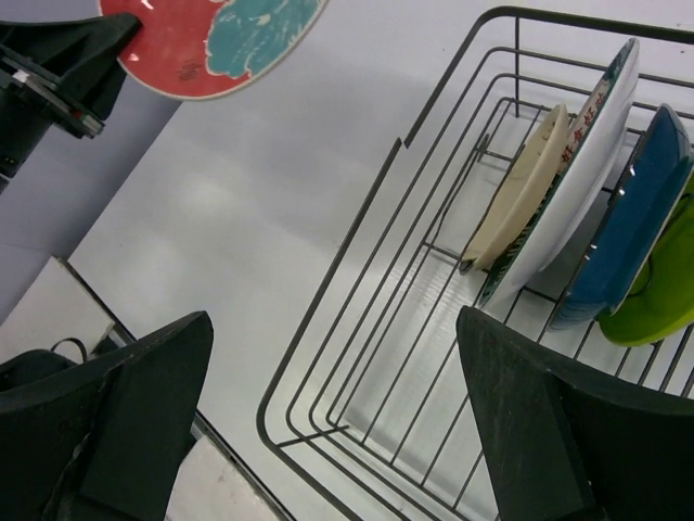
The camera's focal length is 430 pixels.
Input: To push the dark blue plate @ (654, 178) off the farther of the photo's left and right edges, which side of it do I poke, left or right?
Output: Right.
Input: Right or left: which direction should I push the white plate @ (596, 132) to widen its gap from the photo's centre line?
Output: Right.
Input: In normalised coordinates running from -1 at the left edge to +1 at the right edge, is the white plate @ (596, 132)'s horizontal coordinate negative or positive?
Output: Positive.
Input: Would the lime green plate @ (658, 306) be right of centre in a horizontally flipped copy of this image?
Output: No.
